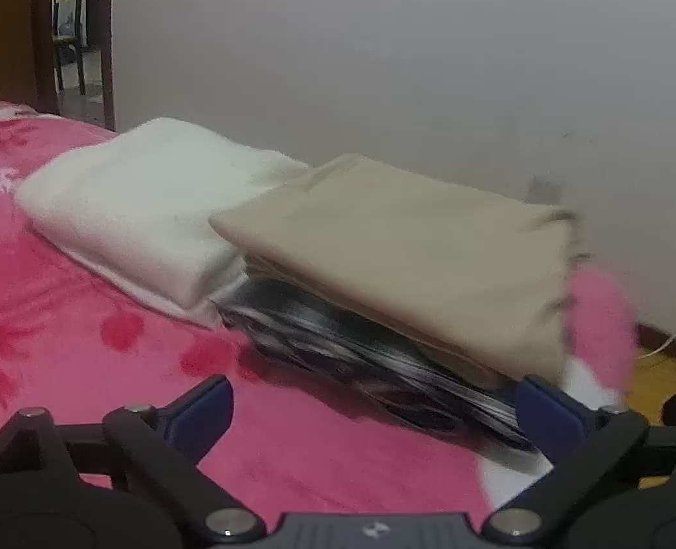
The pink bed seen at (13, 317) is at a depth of 36.3 cm.
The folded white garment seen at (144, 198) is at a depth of 41.2 cm.
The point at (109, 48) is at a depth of 148.6 cm.
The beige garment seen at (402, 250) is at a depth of 29.4 cm.
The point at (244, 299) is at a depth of 30.8 cm.
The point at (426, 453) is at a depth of 29.1 cm.
